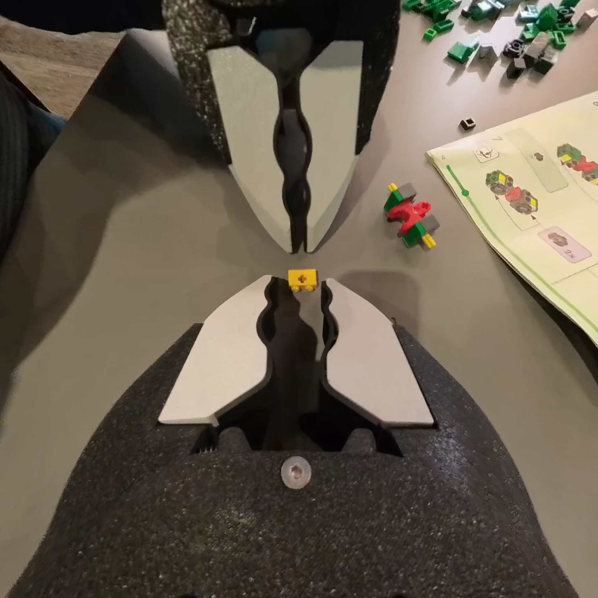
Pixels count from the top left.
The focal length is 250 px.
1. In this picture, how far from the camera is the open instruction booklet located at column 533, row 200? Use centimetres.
17 centimetres
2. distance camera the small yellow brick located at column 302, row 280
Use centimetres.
15 centimetres
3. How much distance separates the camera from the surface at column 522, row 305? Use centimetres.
15 centimetres
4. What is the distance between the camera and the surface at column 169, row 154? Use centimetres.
18 centimetres
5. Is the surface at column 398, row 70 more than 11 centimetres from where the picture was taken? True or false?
true
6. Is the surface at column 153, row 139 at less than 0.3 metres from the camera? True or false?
true
